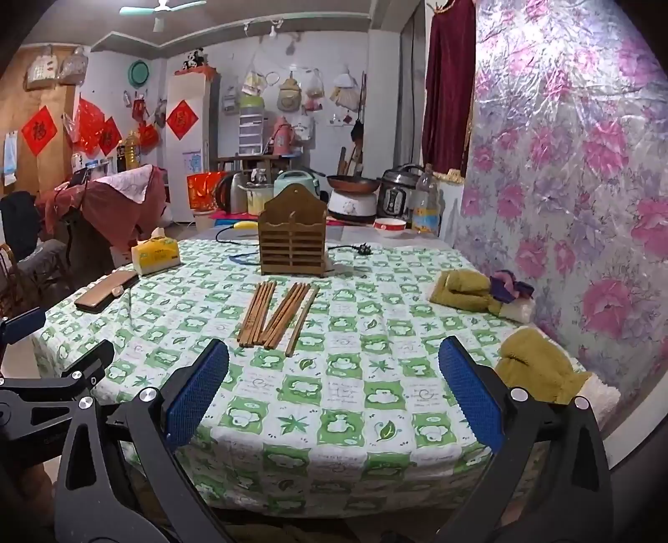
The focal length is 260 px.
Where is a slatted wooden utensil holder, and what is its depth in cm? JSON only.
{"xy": [293, 219], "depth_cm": 52.8}
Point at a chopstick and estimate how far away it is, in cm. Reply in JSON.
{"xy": [316, 289], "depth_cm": 49.2}
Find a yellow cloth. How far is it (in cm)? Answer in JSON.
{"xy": [532, 362], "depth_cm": 23.1}
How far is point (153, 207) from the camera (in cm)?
176.1
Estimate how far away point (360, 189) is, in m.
1.07
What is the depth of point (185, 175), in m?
2.31
